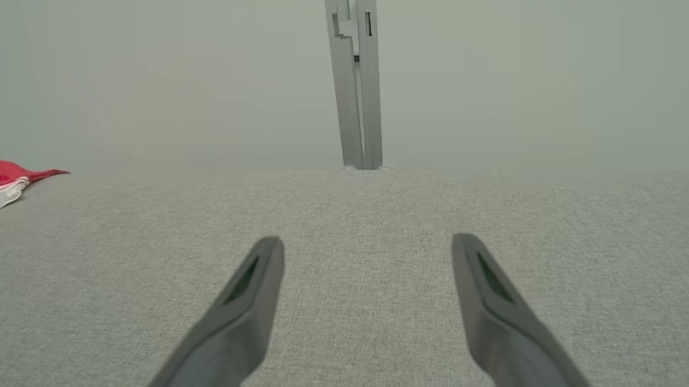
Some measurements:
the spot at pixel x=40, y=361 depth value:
25.7 centimeters
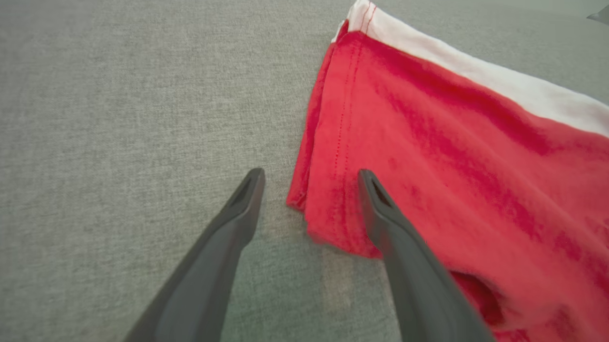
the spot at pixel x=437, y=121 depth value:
13.9 centimeters
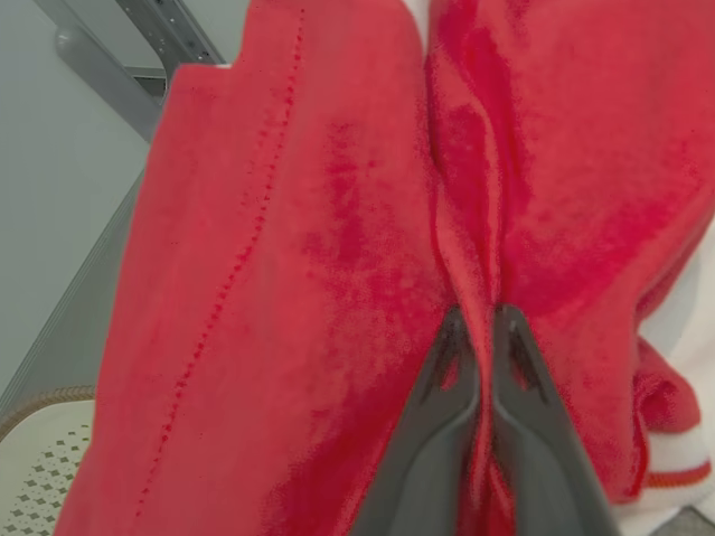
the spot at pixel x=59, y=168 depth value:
63.7 centimeters
